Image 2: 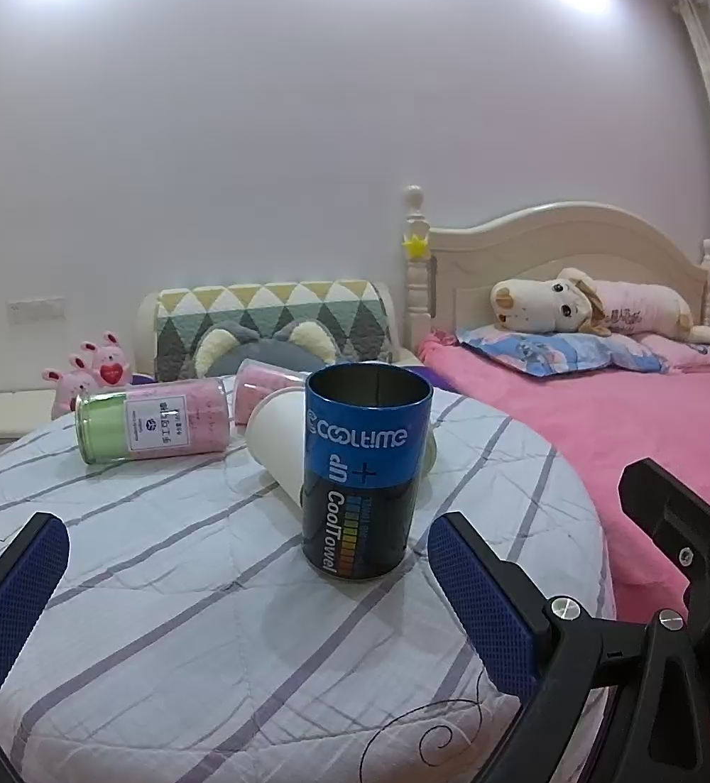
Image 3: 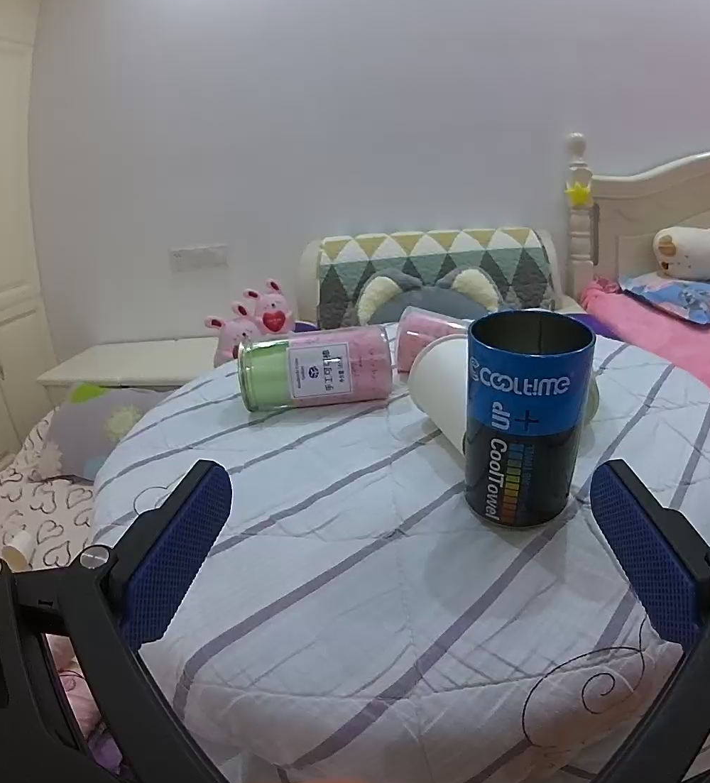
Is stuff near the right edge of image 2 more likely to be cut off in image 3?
yes
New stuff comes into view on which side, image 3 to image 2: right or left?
right
